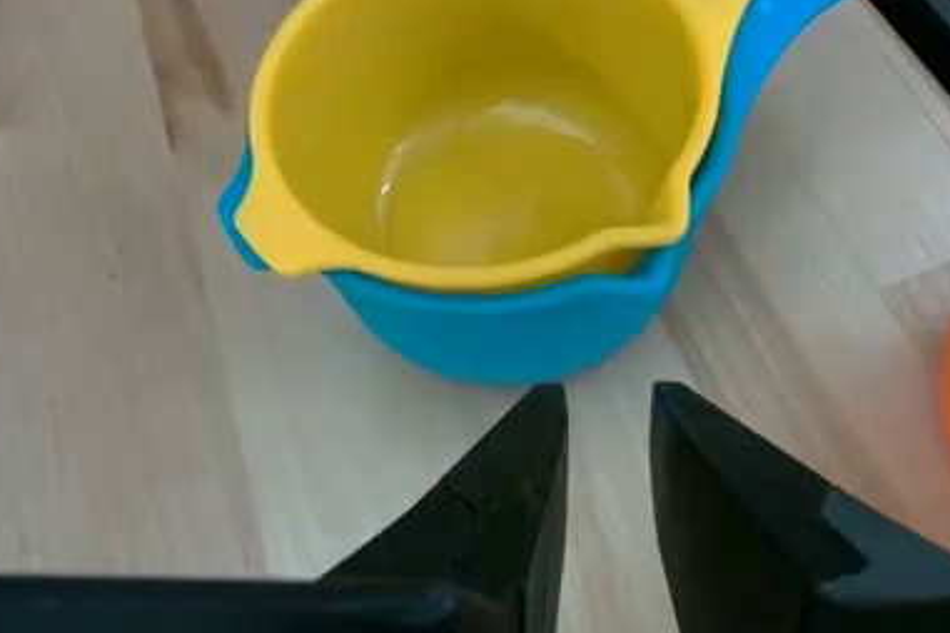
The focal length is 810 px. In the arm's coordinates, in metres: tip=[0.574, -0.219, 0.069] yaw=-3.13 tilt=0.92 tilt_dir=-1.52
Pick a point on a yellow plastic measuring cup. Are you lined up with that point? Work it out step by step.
Yellow plastic measuring cup: pixel (482, 100)
Spot straight below the gripper: (598, 528)
Error right in the picture ~ -0.023 m
Error up in the picture ~ 0.090 m
Picture right, in the arm's axes = (cos(yaw), sin(yaw)) = (cos(-3.13), sin(-3.13)) = (-1.000, -0.012)
Picture up, in the arm's axes = (-sin(yaw), cos(yaw)) = (0.012, -1.000)
Move = error right * picture right + error up * picture up = -0.023 * (-1.000, -0.012) + 0.090 * (0.012, -1.000) = (0.024, -0.090) m
Target = tip + move = (0.574, -0.219) + (0.024, -0.090) = (0.598, -0.309) m
Length of the move = sqrt(0.024**2 + (-0.090)**2) = 0.093 m
Lined up (within 0.02 m)? 0.093 >= 0.02, so no
